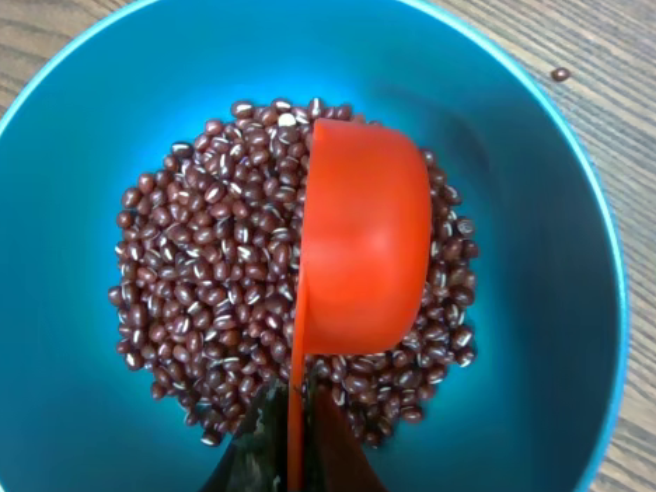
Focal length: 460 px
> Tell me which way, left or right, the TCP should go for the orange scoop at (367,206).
Right, that's it.
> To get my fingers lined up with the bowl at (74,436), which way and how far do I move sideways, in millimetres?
About 71 mm left, I think.
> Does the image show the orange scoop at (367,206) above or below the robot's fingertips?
In the image, the orange scoop at (367,206) is above the robot's fingertips.
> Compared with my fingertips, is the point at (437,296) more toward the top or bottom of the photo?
The point at (437,296) is nearer the top of the photo than the fingertips.
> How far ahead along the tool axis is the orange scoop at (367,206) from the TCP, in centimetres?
2.0 cm in the pointing direction.
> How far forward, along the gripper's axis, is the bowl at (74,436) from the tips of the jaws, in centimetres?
Approximately 3.0 cm.
